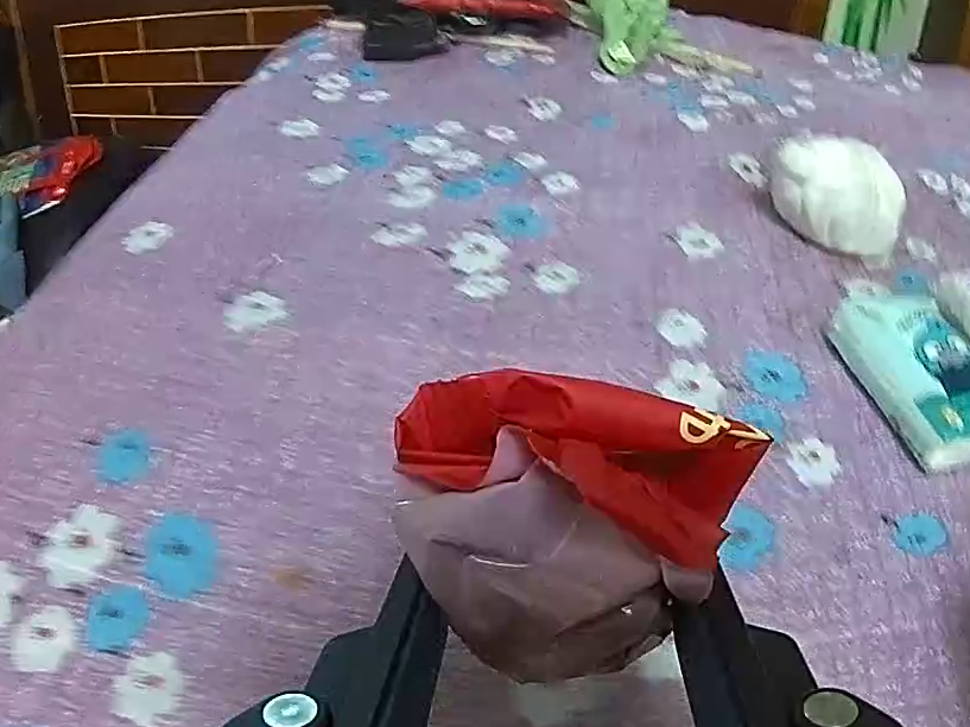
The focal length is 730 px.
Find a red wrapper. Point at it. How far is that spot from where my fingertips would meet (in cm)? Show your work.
Where the fingertips would meet: pixel (559, 572), depth ≈ 13.1 cm
Red wrapper: pixel (660, 468), depth ≈ 10.6 cm
Forward = object depth − fingertip depth = 10.6 − 13.1 = -2.5 cm
Right of the fingertips ≈ 1.5 cm
Down from the fingertips ≈ -2.2 cm
Distance = √(forward² + right² + down²) = √((-2.5)² + 1.5² + (-2.2)²) = 3.7 cm
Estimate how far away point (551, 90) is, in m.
0.465
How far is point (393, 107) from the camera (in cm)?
42.7
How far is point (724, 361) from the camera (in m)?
0.257
